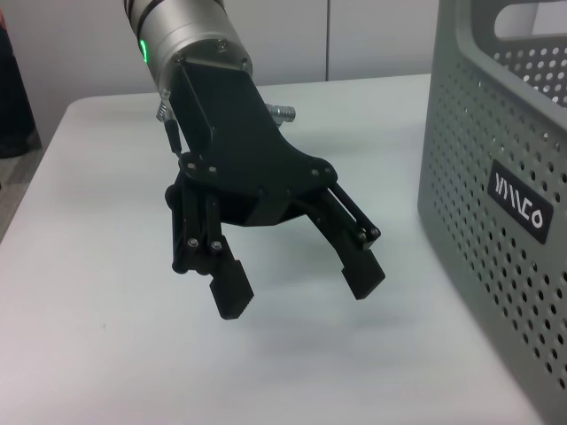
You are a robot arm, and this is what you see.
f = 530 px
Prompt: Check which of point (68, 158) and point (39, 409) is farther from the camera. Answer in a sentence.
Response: Looking at point (68, 158) and point (39, 409), the one further back is point (68, 158).

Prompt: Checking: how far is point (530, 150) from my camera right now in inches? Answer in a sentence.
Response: The distance from the camera to point (530, 150) is 10.3 inches.

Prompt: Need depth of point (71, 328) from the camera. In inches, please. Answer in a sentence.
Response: The range from the camera to point (71, 328) is 13.9 inches.

